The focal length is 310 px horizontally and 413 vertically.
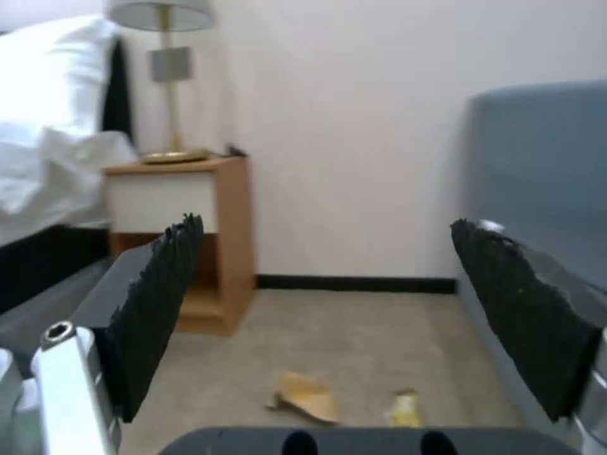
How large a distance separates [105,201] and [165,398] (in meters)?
0.582

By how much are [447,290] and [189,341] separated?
984 millimetres

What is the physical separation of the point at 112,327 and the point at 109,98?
4.654 ft

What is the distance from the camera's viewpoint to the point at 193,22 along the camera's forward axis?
1055mm

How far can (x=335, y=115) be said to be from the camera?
1.186 meters

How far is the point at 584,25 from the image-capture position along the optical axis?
1.002m

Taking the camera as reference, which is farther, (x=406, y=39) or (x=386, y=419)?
(x=406, y=39)

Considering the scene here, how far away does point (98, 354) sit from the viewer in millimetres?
68

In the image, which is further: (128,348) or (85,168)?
(85,168)

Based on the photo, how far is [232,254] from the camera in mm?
1080

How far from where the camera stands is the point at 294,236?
1.292 metres

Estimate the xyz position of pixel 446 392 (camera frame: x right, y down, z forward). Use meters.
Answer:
(0.370, 0.321, 0.798)

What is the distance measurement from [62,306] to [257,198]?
0.701m

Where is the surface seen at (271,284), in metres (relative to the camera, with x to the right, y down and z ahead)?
(-0.141, 0.183, 1.337)

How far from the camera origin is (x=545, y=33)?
1.022 m

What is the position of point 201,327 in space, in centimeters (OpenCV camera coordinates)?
(-35.5, 25.8, 106.3)

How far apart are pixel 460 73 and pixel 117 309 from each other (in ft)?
4.113

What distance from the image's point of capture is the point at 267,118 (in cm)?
122.8

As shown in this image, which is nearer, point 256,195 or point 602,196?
point 602,196

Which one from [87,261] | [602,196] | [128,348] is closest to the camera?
[128,348]

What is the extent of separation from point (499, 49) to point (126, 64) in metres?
1.422

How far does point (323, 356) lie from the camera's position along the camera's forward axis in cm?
94.3

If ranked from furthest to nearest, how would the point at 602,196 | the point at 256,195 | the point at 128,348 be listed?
the point at 256,195 → the point at 602,196 → the point at 128,348
